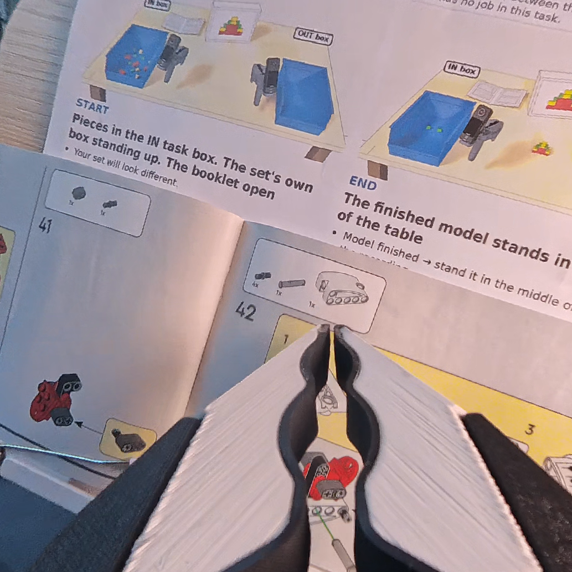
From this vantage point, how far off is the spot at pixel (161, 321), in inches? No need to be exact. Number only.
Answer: 7
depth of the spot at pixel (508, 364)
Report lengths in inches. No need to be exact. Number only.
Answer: 6
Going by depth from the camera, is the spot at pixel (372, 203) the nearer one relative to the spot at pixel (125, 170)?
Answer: yes
